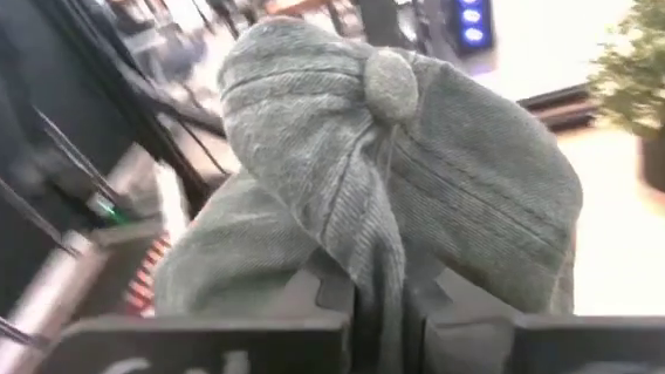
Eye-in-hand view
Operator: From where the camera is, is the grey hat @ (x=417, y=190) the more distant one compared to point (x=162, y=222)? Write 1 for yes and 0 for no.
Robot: 0
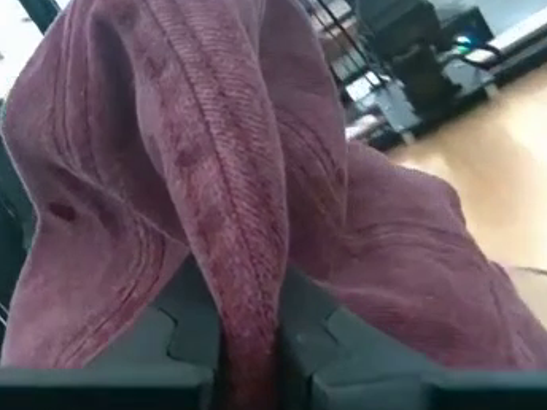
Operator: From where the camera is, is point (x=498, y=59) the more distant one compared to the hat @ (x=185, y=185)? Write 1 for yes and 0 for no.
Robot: 1
